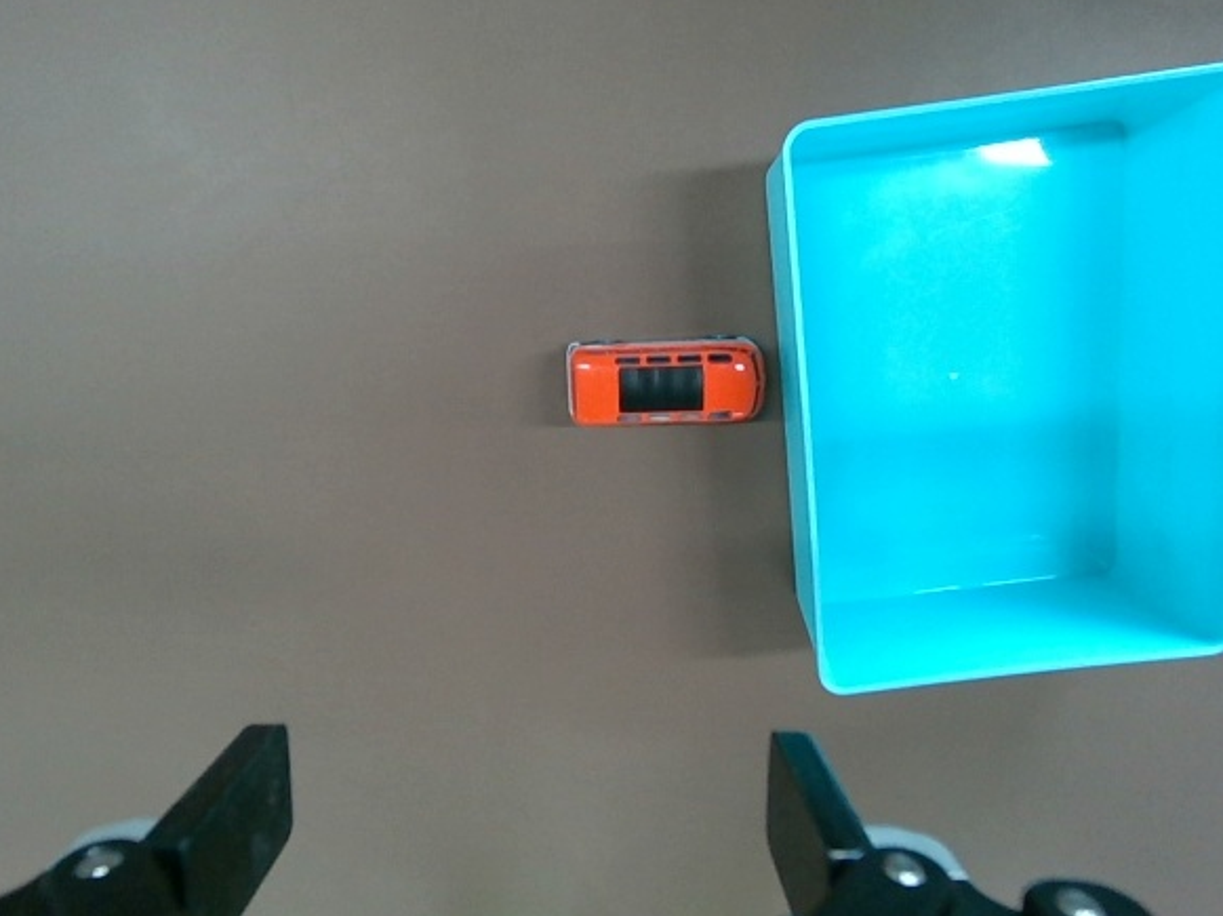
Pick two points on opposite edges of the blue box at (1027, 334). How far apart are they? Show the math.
Real size ≈ 31.8 cm
Endpoints: (1010, 95), (1052, 669)
Size in pixels = √((1052 - 1010)² + (669 - 95)²) = 576 px
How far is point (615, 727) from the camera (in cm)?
59.7
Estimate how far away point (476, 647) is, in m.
0.58
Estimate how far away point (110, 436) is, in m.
0.55
